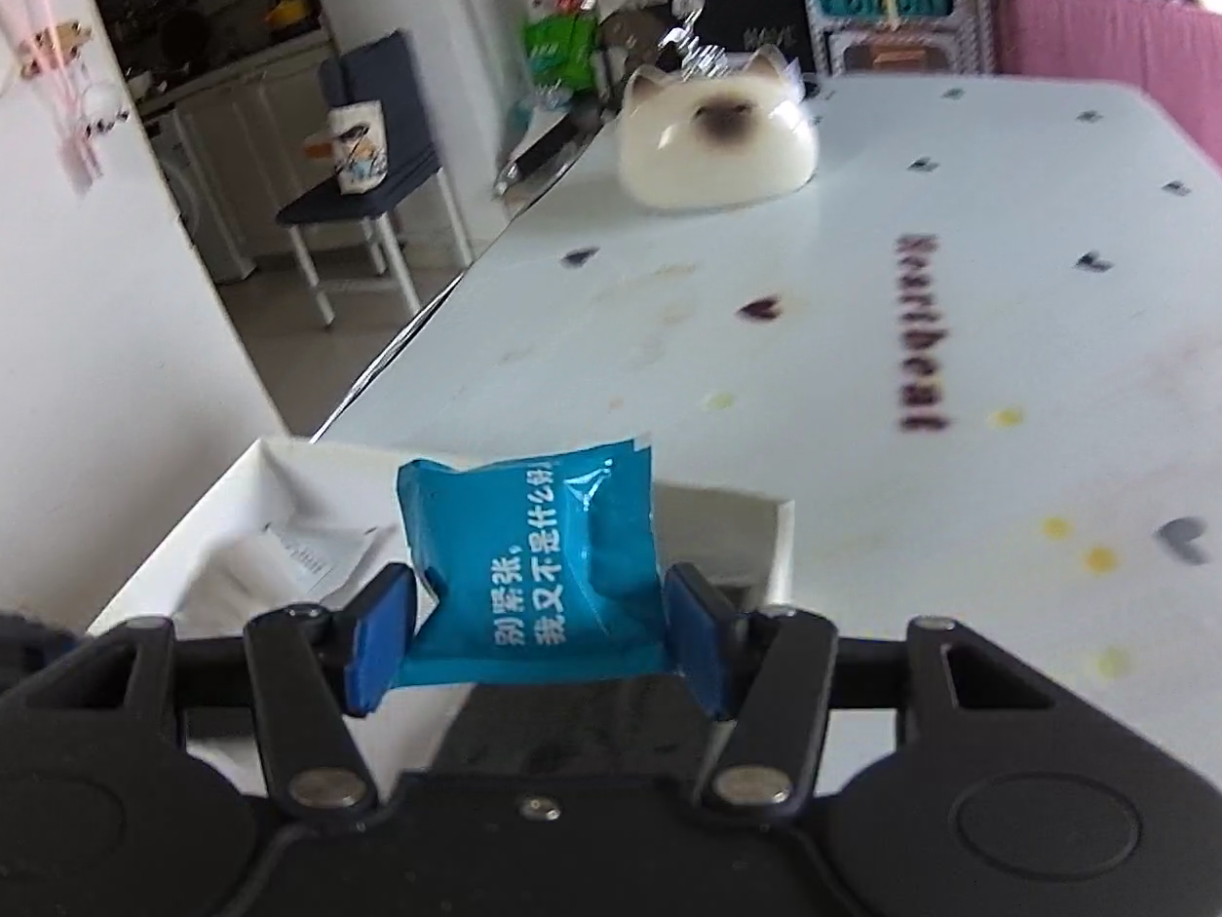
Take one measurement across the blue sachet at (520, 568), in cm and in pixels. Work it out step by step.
Physical span ≈ 4.6 cm
Endpoints: (511, 460), (531, 685)
Span in pixels = √((531 − 511)² + (685 − 460)²) = 226 px
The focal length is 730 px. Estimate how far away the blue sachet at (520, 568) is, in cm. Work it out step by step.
Distance = focal length × physical span ÷ span in pixels = 730 × 4.6 ÷ 226 = 14.9 cm
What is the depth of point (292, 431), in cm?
185.9
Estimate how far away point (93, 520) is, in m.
1.096
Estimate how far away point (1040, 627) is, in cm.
22.0
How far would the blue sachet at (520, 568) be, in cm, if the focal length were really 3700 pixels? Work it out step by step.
Distance = focal length × physical span ÷ span in pixels = 3700 × 4.6 ÷ 226 = 75.3 cm
